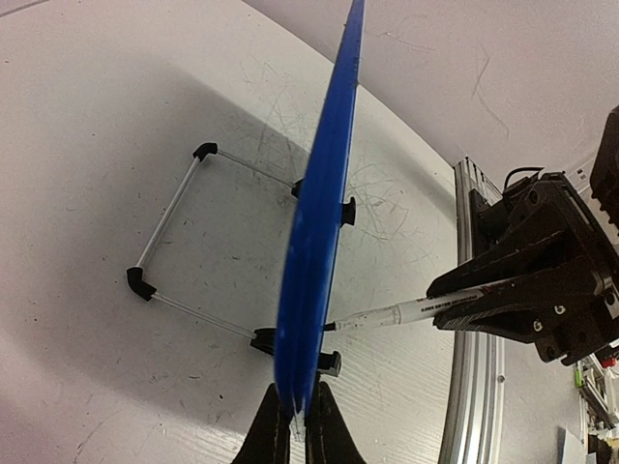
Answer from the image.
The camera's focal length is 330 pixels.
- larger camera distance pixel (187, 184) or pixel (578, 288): pixel (187, 184)
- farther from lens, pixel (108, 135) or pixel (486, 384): pixel (486, 384)
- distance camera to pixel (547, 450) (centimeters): 35.8
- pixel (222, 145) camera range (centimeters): 32.2
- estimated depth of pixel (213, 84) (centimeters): 36.6
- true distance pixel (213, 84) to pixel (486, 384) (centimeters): 50.8
